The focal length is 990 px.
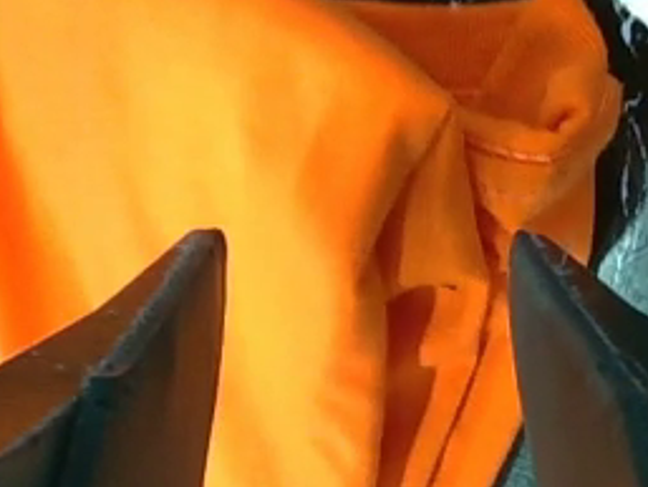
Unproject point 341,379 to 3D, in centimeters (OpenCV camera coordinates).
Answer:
(0.3, 2.4, 18.3)

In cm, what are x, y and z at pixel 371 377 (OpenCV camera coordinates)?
(0.9, 2.3, 18.1)

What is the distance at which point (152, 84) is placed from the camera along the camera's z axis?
0.20 meters

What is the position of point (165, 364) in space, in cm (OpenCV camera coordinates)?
(-1.7, 1.3, 10.8)

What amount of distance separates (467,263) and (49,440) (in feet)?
0.34

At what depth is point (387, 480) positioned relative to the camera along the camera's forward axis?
0.666ft

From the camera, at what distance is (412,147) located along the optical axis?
0.507 feet

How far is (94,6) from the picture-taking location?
0.21 m

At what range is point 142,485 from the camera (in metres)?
0.10

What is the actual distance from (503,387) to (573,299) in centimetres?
8.4

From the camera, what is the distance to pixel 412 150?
155mm

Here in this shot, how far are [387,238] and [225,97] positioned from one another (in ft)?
0.14

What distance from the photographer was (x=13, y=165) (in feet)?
0.82

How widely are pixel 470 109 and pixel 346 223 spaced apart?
28mm

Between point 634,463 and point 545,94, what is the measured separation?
8.8 centimetres

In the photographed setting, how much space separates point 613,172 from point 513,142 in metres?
0.03

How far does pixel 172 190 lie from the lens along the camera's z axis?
20.5cm

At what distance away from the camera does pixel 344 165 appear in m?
0.16
